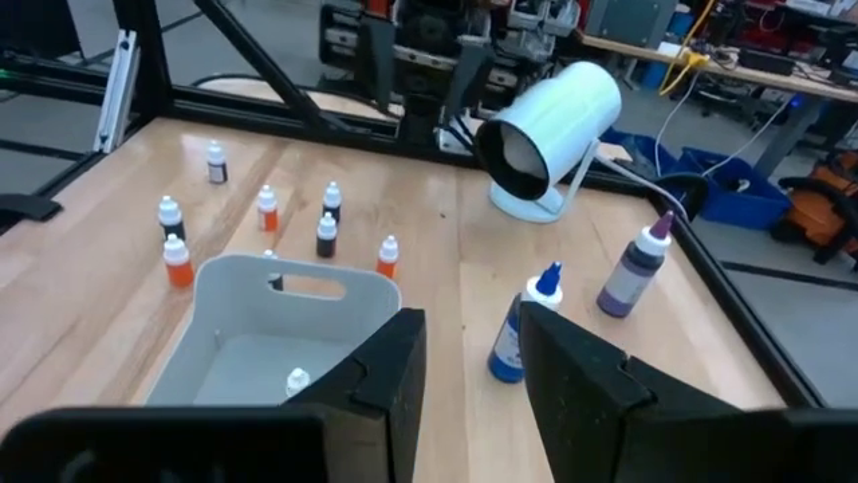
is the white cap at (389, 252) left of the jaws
Yes
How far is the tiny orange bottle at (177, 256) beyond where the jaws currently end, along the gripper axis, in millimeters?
234 mm
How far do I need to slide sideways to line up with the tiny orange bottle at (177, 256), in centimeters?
Left 22.0 cm
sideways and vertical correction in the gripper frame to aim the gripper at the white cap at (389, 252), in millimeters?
Left 50 mm / down 96 mm
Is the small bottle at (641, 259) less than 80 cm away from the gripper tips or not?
Yes
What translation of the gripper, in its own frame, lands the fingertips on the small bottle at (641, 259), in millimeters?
Right 180 mm / down 97 mm / forward 268 mm
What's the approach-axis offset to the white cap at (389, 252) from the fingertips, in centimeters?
28.2 cm
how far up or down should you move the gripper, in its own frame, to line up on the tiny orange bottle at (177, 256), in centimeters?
Down 8.0 cm
